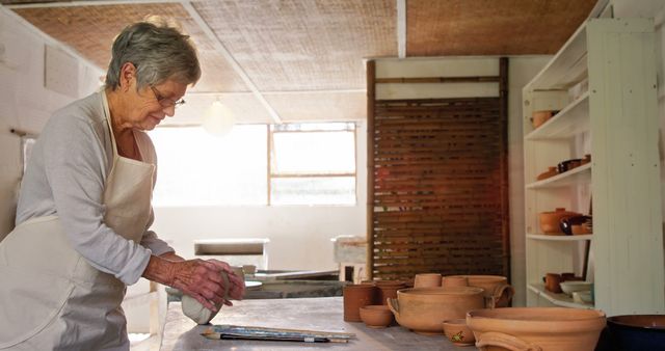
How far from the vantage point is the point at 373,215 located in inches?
209

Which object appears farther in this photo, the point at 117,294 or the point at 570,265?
the point at 570,265

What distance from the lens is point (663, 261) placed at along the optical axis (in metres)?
3.28

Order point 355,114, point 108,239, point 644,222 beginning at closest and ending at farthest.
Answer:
1. point 108,239
2. point 644,222
3. point 355,114

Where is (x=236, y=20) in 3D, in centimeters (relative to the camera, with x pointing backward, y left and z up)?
(-437, 63, 102)

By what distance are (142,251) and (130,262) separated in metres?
0.05

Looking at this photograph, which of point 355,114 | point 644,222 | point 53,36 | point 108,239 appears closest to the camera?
point 108,239

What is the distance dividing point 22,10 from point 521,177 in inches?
150

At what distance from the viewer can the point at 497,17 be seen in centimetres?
435

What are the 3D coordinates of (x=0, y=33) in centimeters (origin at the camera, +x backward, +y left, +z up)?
(-411, 205, 88)

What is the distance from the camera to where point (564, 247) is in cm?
498

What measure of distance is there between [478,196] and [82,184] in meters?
3.89

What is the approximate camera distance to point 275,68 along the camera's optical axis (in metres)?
5.61

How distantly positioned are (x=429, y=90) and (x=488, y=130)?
1.89 ft

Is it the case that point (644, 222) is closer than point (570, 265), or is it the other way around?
point (644, 222)

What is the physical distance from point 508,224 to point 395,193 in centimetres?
93

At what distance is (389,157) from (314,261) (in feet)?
13.4

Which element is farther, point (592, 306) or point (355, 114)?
point (355, 114)

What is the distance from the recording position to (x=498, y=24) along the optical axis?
14.8 ft

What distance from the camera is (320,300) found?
2855 millimetres

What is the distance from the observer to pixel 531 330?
1.13 metres

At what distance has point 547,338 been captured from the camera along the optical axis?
1136 mm

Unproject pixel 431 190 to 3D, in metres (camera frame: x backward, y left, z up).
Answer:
(-5.30, -0.79, -0.12)
